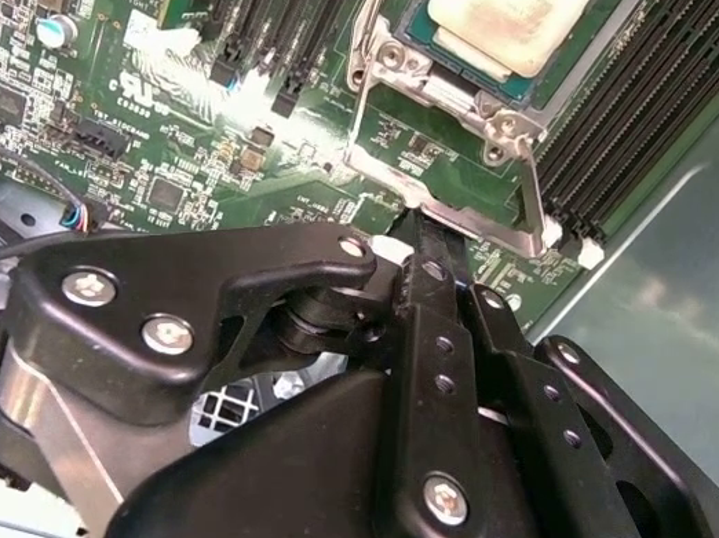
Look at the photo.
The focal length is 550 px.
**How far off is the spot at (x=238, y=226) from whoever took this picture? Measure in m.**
0.22 m

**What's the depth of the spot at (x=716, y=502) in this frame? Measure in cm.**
9 cm

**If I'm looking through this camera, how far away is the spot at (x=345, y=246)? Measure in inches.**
5 in

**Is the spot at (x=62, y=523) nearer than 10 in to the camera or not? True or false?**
True

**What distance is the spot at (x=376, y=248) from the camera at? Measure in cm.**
14 cm

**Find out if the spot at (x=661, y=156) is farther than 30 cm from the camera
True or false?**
False

